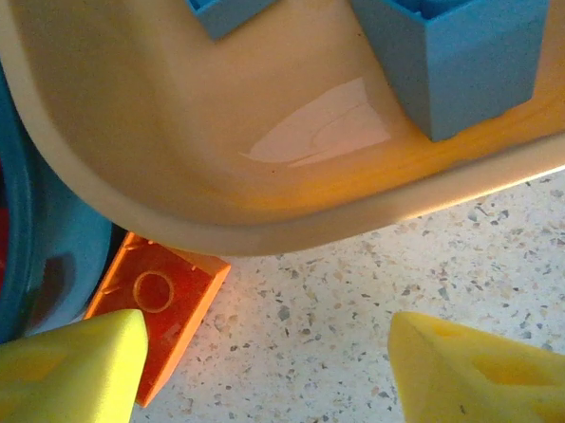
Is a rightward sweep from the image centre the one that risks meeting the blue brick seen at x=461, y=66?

yes

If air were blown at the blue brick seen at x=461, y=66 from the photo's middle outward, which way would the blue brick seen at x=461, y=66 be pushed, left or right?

right

